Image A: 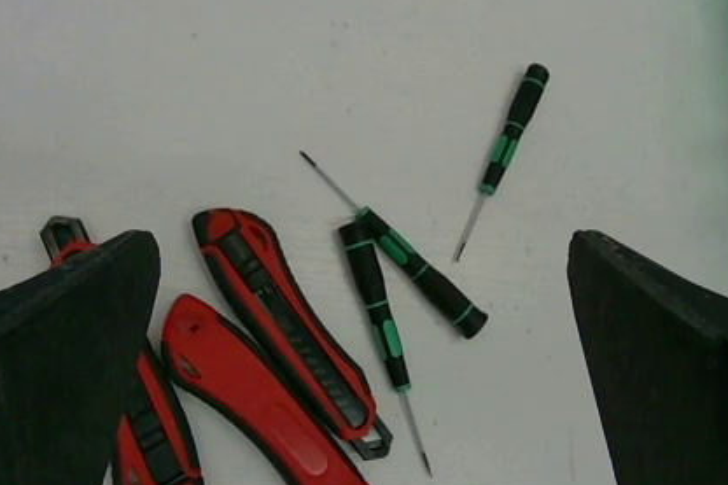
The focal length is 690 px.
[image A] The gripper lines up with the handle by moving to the right.
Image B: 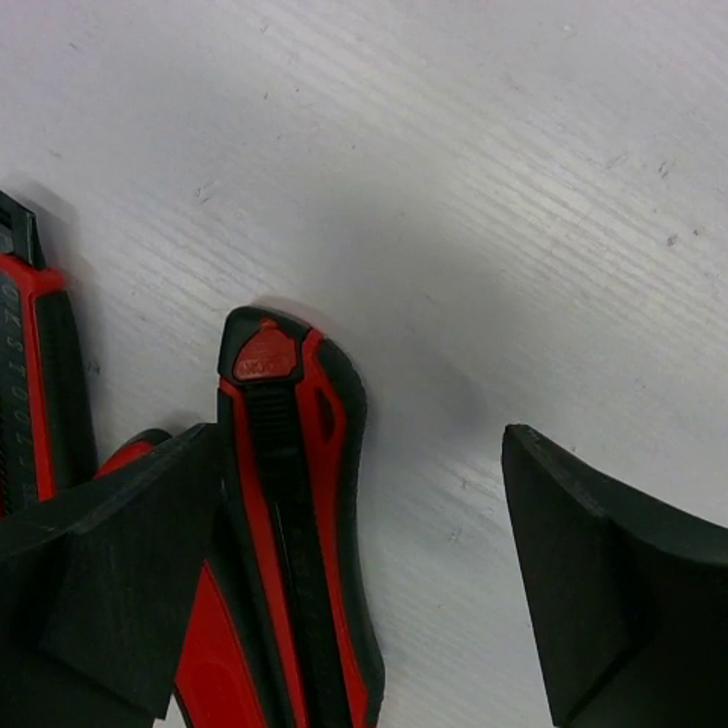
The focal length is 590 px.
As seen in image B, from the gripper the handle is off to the left.
